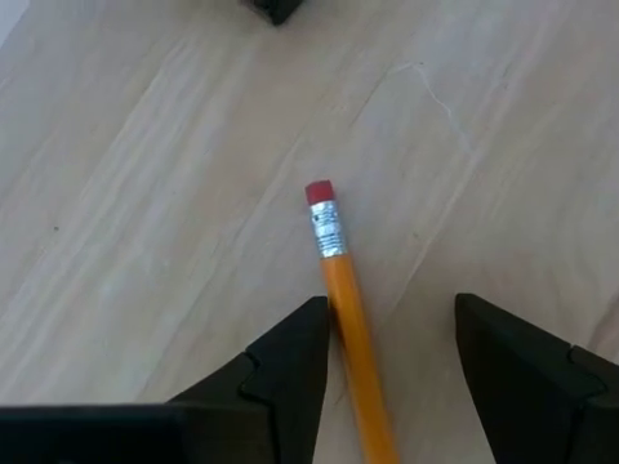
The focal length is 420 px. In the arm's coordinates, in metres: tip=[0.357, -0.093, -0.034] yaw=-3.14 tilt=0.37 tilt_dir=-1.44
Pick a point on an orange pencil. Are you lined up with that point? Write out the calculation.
Orange pencil: at (346, 297)
Going straight down, the gripper lands at: (390, 308)
Gap right in the image ≈ -0.010 m
Gap up in the image ≈ 0.006 m
Image right, in the arm's axes = (cos(yaw), sin(yaw)) = (cos(-3.14), sin(-3.14)) = (-1.000, -0.002)
Image up, in the arm's axes = (-sin(yaw), cos(yaw)) = (0.002, -1.000)
Move = gap right · image right + gap up · image up = -0.010 · (-1.000, -0.002) + 0.006 · (0.002, -1.000) = (0.010, -0.006) m
Target = tip + move = (0.357, -0.093) + (0.010, -0.006) = (0.367, -0.099) m
Length of the move = √(0.010² + (-0.006)²) = 0.012 m
Lined up (within 0.02 m)? 0.012 < 0.02, so yes
